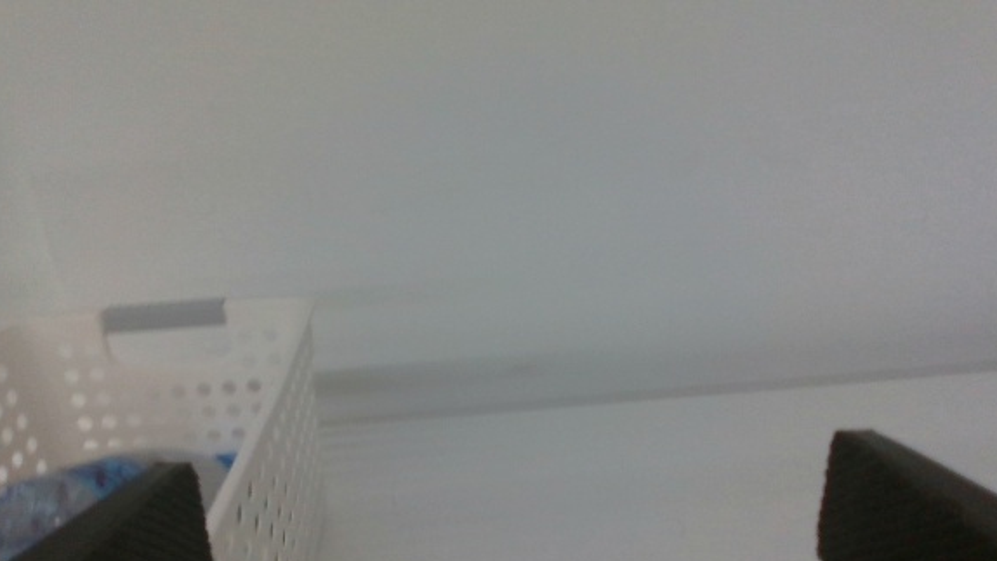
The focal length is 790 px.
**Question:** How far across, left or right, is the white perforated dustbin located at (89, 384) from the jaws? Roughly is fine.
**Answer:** left: 24 cm

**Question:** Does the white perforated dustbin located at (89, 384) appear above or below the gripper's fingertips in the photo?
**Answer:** above

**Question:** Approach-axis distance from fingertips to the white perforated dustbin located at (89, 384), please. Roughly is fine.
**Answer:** 33 cm

